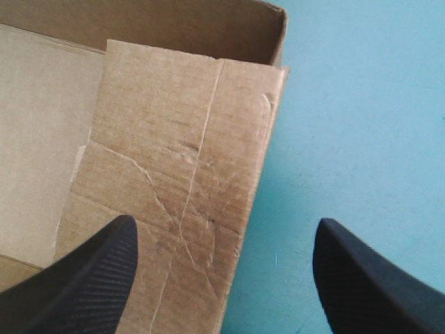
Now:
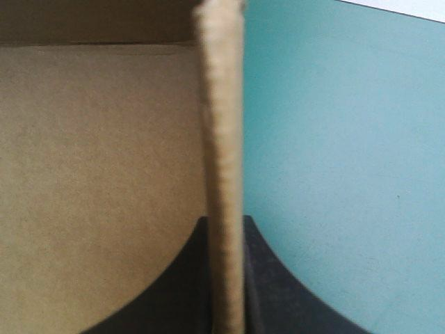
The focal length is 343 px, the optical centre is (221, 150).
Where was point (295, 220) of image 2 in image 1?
[300, 139]
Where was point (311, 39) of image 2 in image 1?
out of view
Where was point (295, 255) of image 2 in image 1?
[293, 185]
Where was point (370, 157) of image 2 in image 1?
[418, 59]
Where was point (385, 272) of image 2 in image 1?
[407, 214]
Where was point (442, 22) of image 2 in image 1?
out of view
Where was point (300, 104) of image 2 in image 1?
out of view
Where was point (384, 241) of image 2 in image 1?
[414, 176]
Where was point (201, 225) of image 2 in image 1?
on the gripper
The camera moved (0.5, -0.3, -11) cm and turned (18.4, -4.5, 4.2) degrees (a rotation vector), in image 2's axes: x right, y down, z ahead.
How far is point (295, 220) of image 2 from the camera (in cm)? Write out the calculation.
Same point in image 1: (300, 139)
Lens distortion: small
With the camera's turn undone = (300, 139) rotated by (-18.4, 4.5, -4.2) degrees = (336, 246)
Parallax in x = 336 - 295 = 41 px
Pixels from centre = 336 - 221 = 115 px
Depth = (focal length × move right - pixels from centre × move ahead) / parallax = (343 × 0.5 - 115 × (-11)) / 41 = (171.5 - (-1265)) / 41 = 1436.5 / 41 = 35.0 cm
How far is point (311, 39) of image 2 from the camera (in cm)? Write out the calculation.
Same point in image 1: out of view, so can't triangulate
Depth by eye ≈ 42.2 cm
